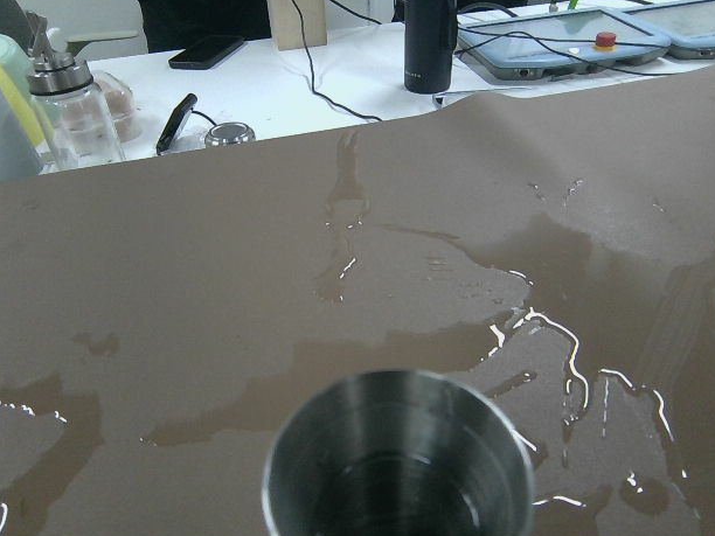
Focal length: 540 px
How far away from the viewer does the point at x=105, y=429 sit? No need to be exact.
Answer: 24 centimeters
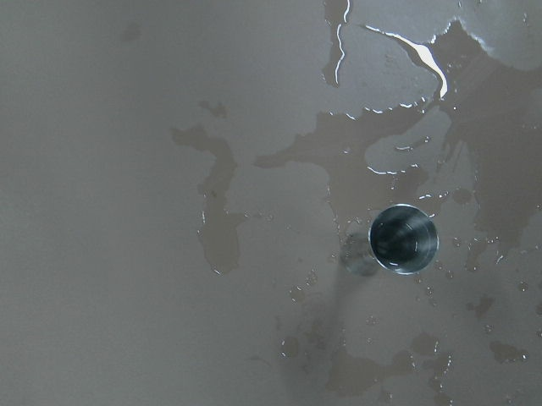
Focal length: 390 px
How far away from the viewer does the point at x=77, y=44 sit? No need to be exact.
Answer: 42 centimeters
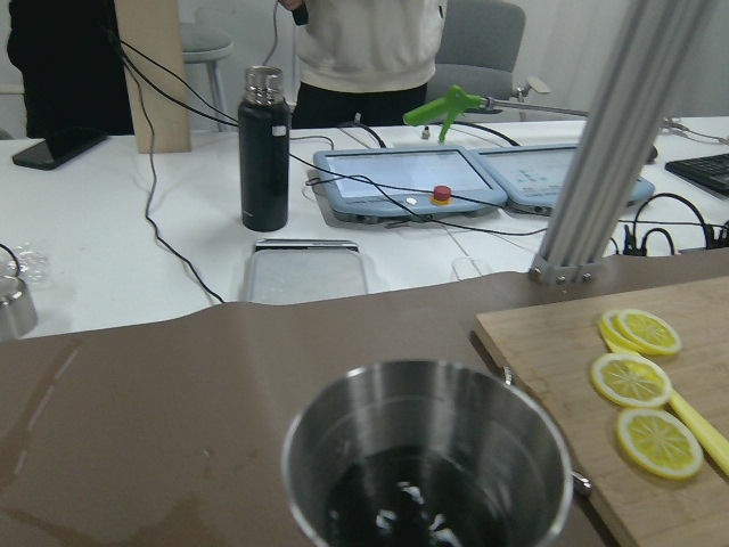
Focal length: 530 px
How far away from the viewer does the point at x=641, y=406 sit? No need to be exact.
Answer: 40 centimeters
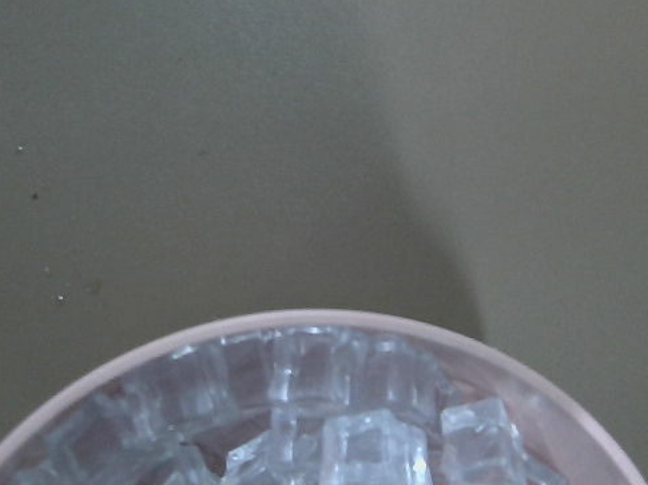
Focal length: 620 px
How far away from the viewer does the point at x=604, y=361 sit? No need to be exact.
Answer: 26 centimeters
